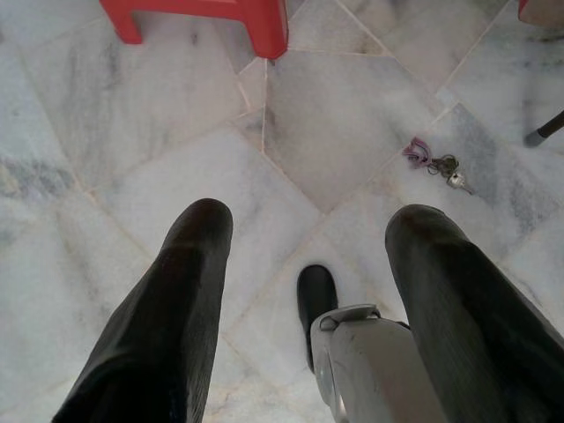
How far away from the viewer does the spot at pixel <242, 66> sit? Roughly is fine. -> 0.70 metres.
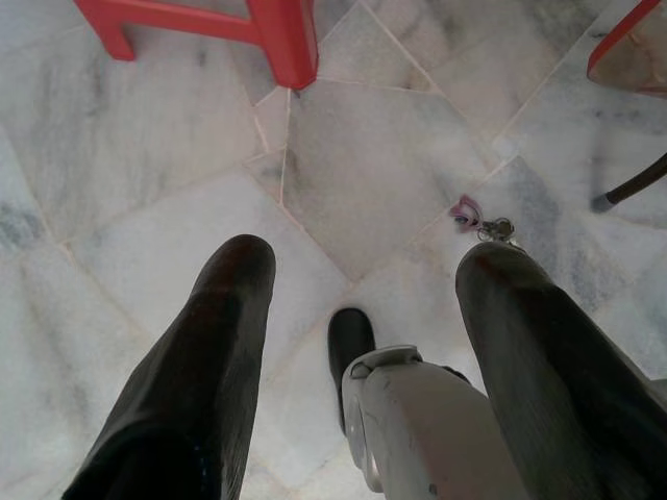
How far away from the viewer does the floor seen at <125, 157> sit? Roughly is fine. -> 0.68 metres.
